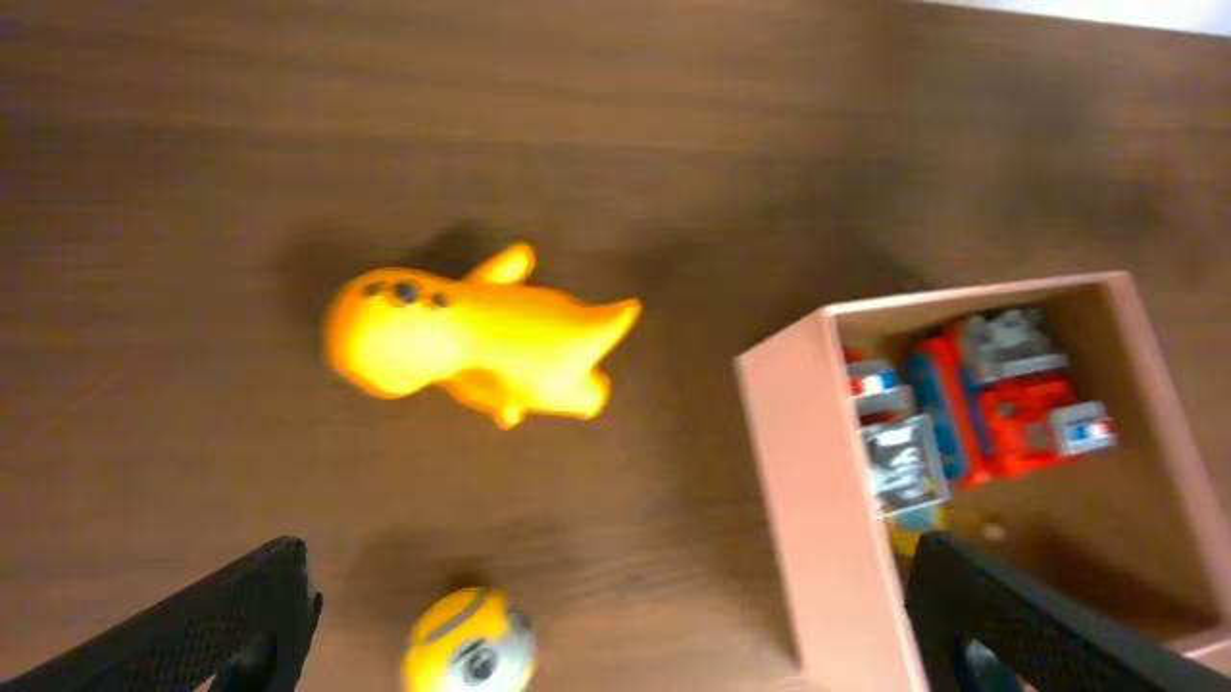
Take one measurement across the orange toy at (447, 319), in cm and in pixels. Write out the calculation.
True size ≈ 12.4 cm
Edge pixels: (341, 292), (600, 358)
Apparent size = √((600 - 341)² + (358 - 292)²) = 267 px
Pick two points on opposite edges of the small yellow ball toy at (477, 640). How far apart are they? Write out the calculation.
True size ≈ 5.4 cm
Edge pixels: (412, 640), (533, 640)
Apparent size = 533 - 412 = 121 px
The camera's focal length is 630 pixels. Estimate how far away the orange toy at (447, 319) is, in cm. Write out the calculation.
Distance from the camera = focal length × true size / apparent size = 630 × 12.4 / 267 = 29.3 cm
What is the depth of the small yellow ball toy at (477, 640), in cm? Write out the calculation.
Distance from the camera = focal length × true size / apparent size = 630 × 5.4 / 121 = 28.1 cm
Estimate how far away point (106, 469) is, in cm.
30.3
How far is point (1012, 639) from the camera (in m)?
0.07
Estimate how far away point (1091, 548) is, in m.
0.36
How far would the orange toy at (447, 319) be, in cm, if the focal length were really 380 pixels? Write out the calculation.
Distance from the camera = focal length × true size / apparent size = 380 × 12.4 / 267 = 17.6 cm
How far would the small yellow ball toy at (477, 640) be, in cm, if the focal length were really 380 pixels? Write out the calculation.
Distance from the camera = focal length × true size / apparent size = 380 × 5.4 / 121 = 17.0 cm
